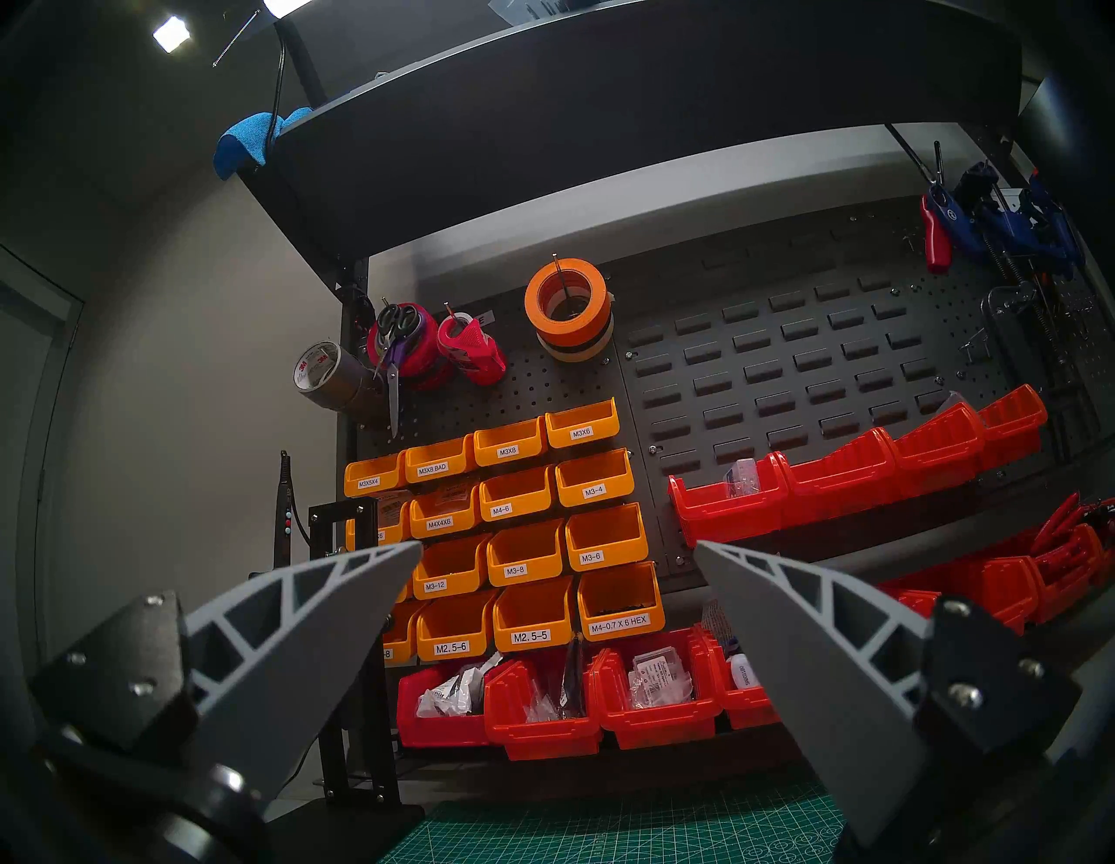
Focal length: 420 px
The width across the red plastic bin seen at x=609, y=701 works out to 10.8 cm.
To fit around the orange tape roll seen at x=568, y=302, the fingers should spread 10.6 cm.
